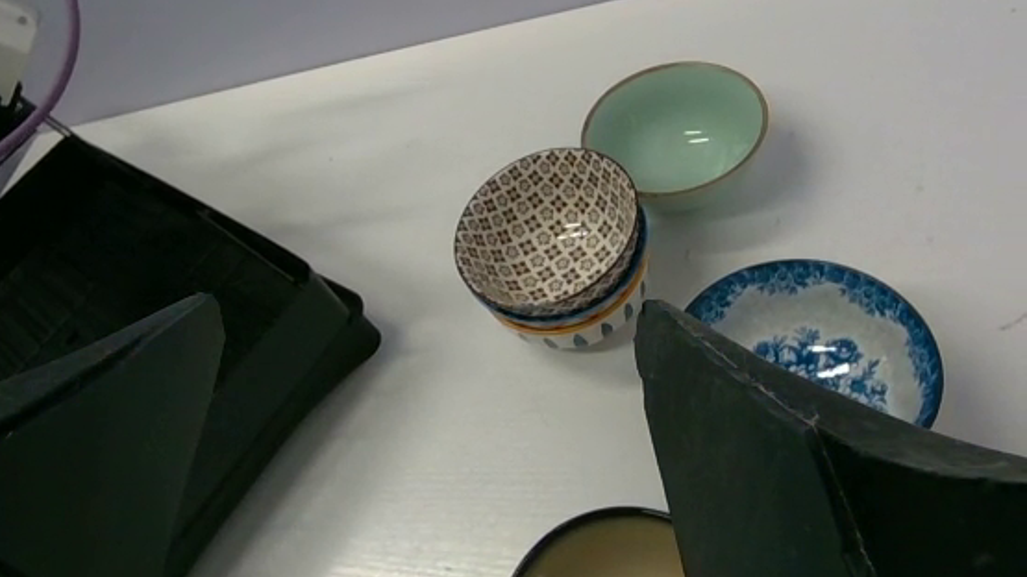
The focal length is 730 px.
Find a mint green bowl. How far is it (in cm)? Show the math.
Location: (683, 126)
Edge pixels: (630, 78), (733, 175)
Apparent span = √((733 − 630)² + (175 − 78)²) = 141 px
Real span ≈ 10.1 cm
Distance = focal length × real span / apparent span = 730 × 10.1 / 141 = 52.3 cm
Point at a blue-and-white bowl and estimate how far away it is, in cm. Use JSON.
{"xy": [824, 320], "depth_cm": 37.9}
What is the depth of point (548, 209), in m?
0.458
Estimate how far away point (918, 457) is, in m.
0.070
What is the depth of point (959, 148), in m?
0.461
